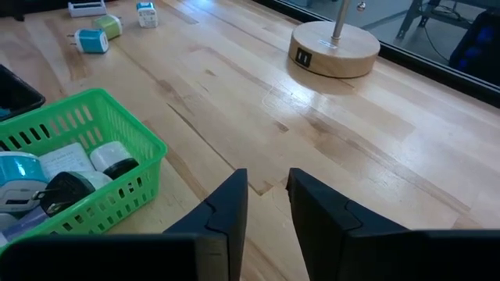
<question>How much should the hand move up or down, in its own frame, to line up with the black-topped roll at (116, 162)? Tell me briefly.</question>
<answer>Go 0.034 m down.</answer>
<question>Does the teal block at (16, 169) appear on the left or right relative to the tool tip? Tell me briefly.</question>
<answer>My answer: left.</answer>
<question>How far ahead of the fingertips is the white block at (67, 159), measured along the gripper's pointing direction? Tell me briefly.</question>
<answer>0.094 m in the pointing direction.</answer>
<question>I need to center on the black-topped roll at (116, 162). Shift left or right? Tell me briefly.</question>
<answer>That's left.</answer>
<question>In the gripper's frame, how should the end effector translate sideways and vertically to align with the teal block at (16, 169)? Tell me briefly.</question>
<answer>Shift 0.170 m left and 0.025 m down.</answer>
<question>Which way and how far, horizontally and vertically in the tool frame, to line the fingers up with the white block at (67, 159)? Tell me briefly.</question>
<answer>It's 0.161 m left and 0.034 m down.</answer>
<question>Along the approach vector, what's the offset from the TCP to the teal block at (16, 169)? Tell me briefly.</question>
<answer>Looks like 0.058 m.</answer>
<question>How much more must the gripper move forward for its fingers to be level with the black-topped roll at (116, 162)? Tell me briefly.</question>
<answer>Close to 0.088 m.</answer>
